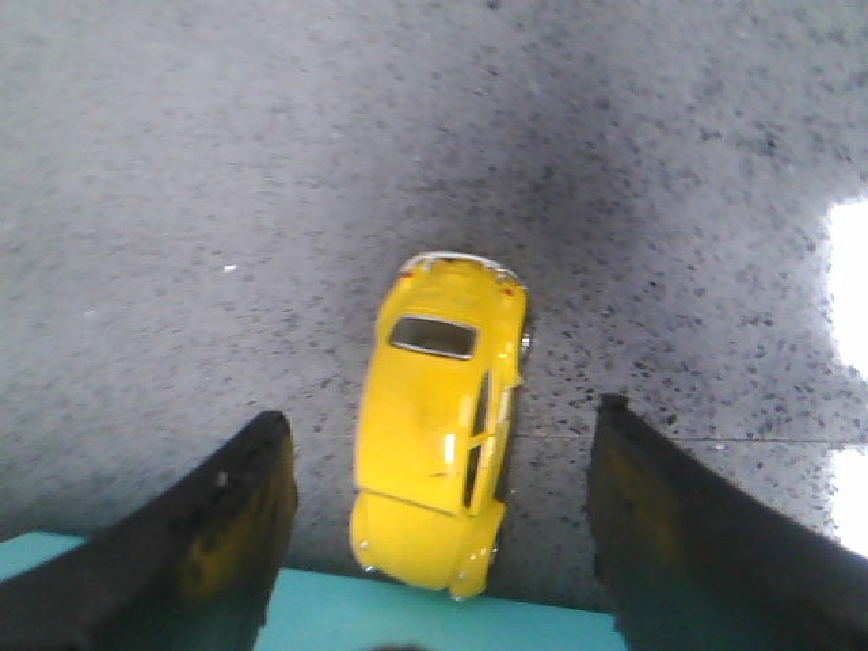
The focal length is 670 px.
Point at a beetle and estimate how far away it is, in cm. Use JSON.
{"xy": [437, 422], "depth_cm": 18.1}
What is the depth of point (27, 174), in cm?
28.2
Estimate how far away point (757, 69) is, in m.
0.184
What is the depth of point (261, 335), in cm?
24.8
